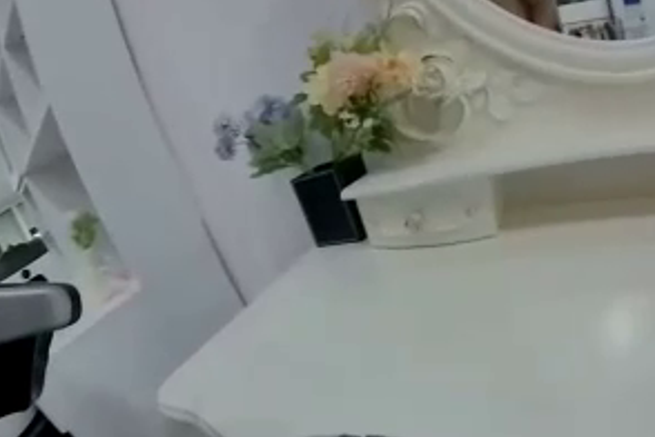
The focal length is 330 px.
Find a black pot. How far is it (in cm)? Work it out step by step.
Position in the image: (333, 219)
Opposite edges: (328, 163), (328, 244)
Size in the image = 244 - 163 = 81 px
Physical size: about 12.7 cm
Depth = focal length * physical size / size in the image = 330 * 12.7 / 81 = 51.7 cm
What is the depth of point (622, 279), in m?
0.24
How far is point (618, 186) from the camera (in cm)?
31.5
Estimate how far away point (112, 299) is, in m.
0.76
